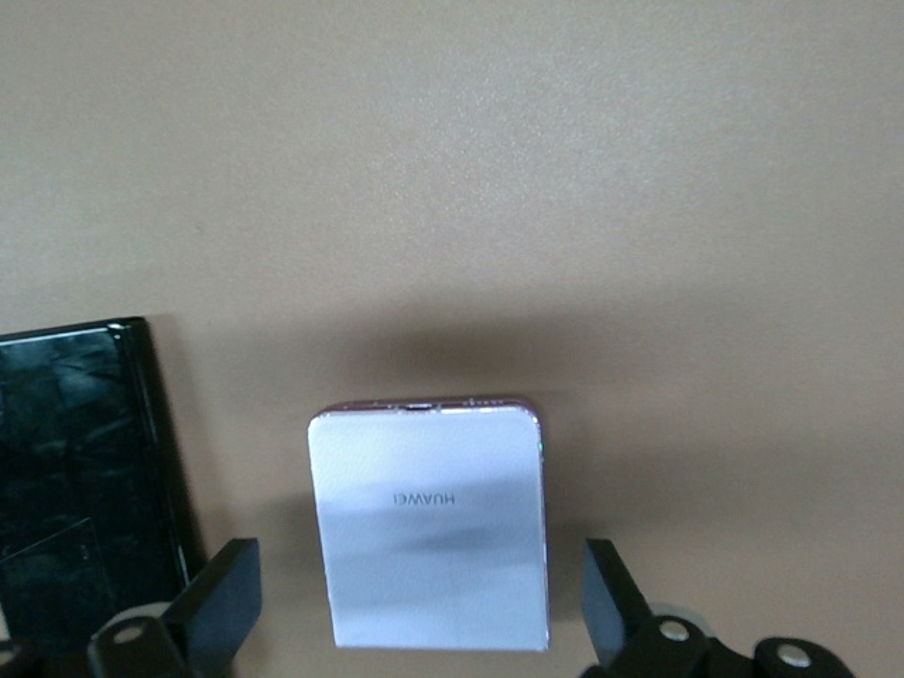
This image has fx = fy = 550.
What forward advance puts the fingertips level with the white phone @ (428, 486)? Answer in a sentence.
For the fingertips to be even with the white phone @ (428, 486), the arm must advance 1.0 cm.

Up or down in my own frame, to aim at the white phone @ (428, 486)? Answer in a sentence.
In the wrist camera frame, the gripper points at the white phone @ (428, 486) by going up.

